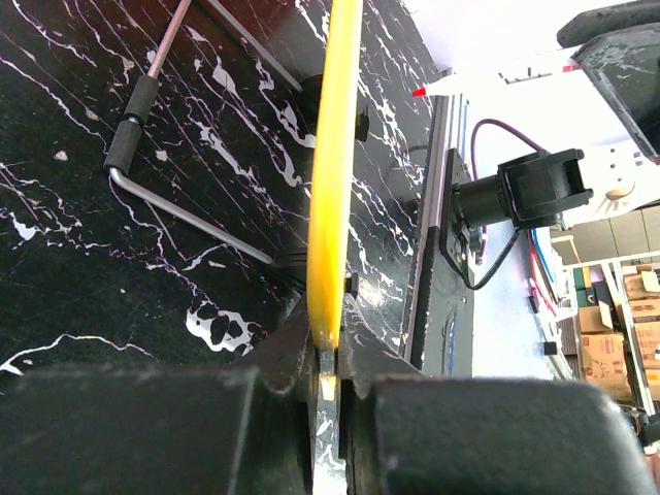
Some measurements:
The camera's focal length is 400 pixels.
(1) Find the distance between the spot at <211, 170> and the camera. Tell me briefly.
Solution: The camera sees the spot at <211, 170> at a depth of 23.4 cm.
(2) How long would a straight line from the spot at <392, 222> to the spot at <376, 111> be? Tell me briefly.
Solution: Measured in 3D, the distance from the spot at <392, 222> to the spot at <376, 111> is 12.3 cm.
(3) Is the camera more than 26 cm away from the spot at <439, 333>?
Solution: Yes
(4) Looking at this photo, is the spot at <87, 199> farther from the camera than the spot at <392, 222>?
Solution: No
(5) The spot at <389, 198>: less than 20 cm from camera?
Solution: No
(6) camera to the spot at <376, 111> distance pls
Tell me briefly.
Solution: The camera is separated from the spot at <376, 111> by 43.0 cm.
